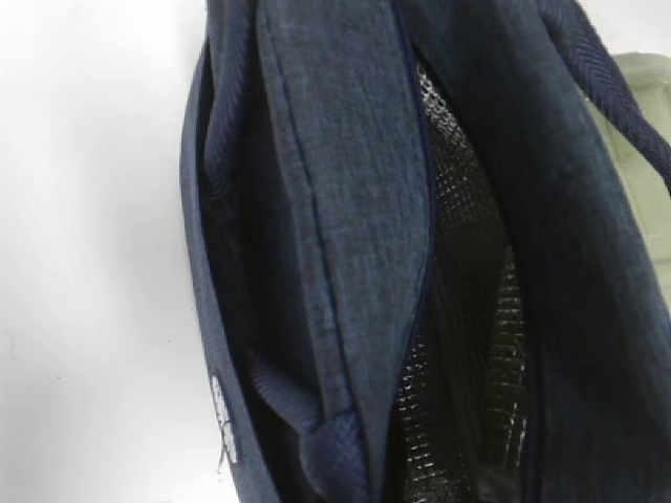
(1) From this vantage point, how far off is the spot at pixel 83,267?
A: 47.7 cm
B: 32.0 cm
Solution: B
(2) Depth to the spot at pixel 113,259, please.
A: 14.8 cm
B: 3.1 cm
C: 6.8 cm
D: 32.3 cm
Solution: D
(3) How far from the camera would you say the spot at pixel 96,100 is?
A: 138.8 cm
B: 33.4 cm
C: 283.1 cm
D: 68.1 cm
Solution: B
